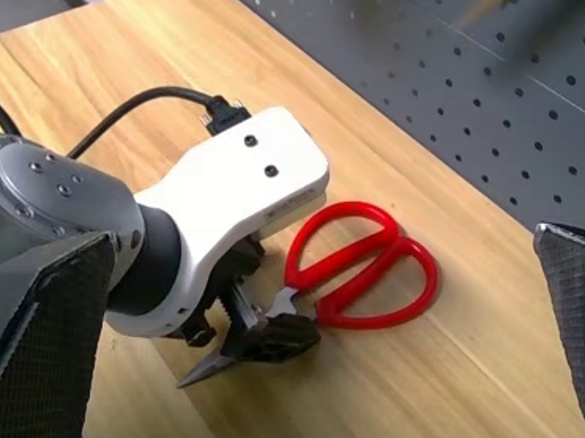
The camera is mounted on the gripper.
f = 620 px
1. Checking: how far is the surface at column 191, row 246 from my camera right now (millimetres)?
Looks like 266 millimetres.
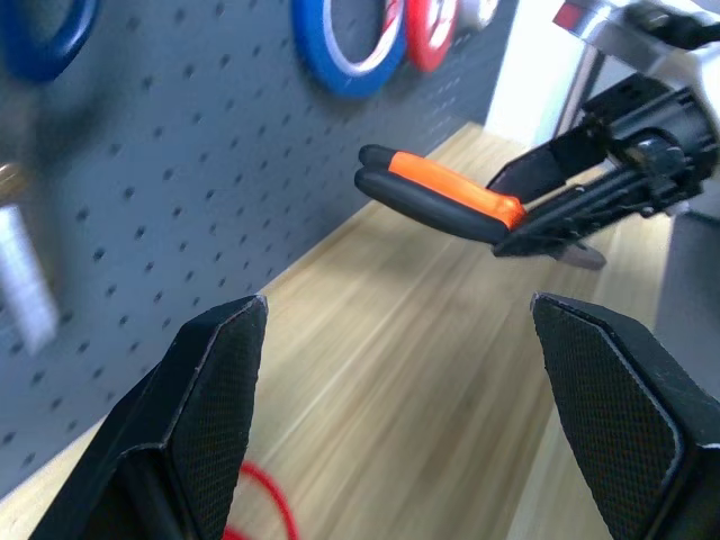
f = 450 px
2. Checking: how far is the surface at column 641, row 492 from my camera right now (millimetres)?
Looks like 65 millimetres.
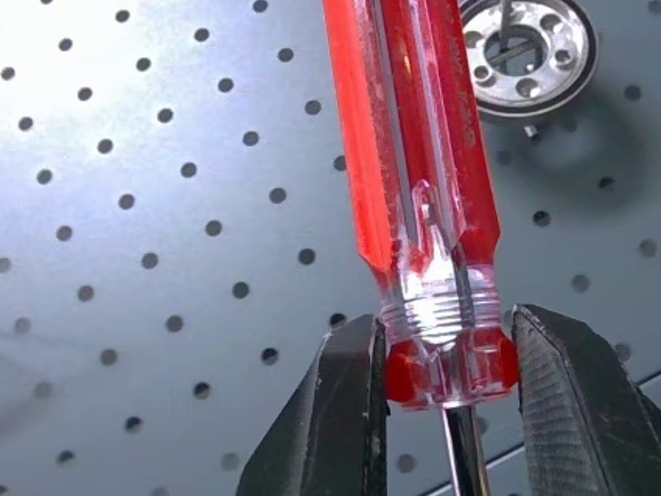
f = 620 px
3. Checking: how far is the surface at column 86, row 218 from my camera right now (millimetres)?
Looks like 245 millimetres.
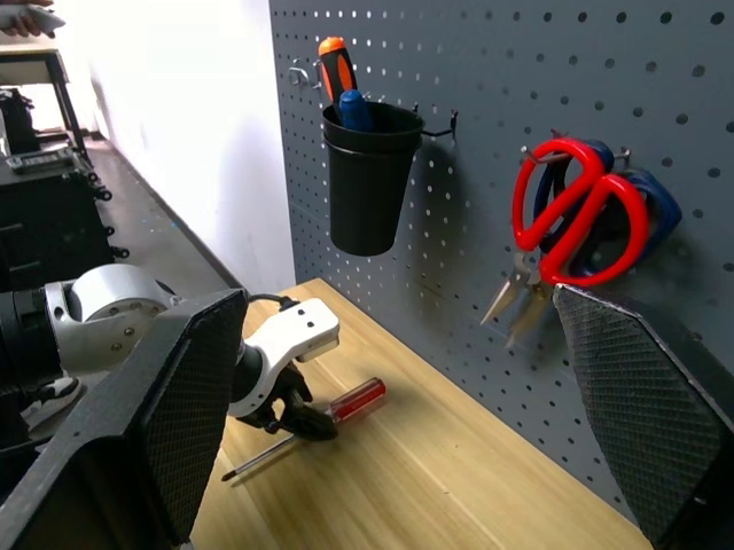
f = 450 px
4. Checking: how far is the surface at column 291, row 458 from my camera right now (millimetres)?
Looks like 430 millimetres.
